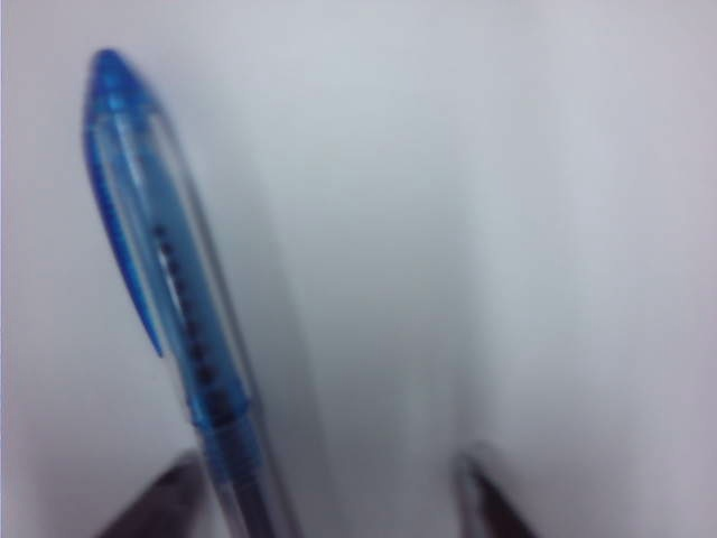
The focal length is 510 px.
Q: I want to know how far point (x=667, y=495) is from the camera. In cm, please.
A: About 11.0 cm.
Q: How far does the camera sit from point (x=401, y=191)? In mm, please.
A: About 102 mm.
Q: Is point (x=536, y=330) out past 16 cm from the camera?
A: No.
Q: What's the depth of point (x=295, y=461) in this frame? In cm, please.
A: About 10.9 cm.
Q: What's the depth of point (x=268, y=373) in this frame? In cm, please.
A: About 10.7 cm.
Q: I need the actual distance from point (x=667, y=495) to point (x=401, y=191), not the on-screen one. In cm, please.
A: About 8.7 cm.
